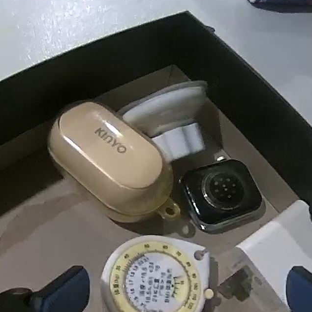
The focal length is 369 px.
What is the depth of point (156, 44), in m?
0.203
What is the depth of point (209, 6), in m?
0.316
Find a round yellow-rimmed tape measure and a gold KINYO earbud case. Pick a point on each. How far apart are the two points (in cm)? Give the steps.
Round yellow-rimmed tape measure: pixel (156, 286), depth ≈ 17.2 cm
Gold KINYO earbud case: pixel (109, 163), depth ≈ 17.4 cm
Gap across the image ≈ 6.3 cm
Depth gap = 17.4 − 17.2 = 0.2 cm
Straight-line distance = √(gap across the image² + depth gap²) = √(6.3² + 0.2²) = 6.3 cm
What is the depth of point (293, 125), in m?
0.182
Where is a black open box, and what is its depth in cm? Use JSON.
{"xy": [41, 88], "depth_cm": 17.1}
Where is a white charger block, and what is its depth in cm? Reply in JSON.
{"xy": [286, 251], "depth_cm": 18.3}
